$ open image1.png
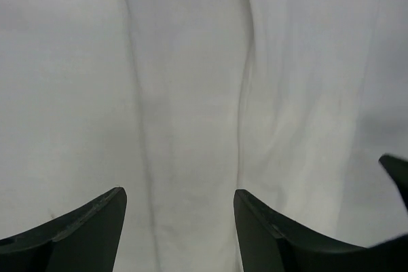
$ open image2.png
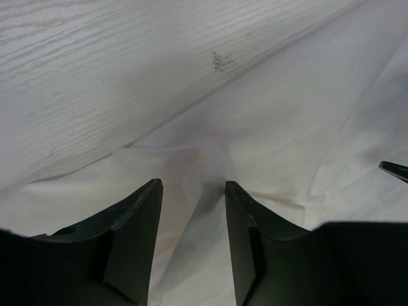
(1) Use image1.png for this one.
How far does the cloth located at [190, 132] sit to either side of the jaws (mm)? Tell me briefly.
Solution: About 8 mm to the right, I think.
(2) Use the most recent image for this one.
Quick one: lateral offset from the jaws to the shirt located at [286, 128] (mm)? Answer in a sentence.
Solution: I'd say 74 mm to the right.
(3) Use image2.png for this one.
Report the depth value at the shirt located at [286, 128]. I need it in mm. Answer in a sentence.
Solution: The shirt located at [286, 128] sits about 201 mm away.
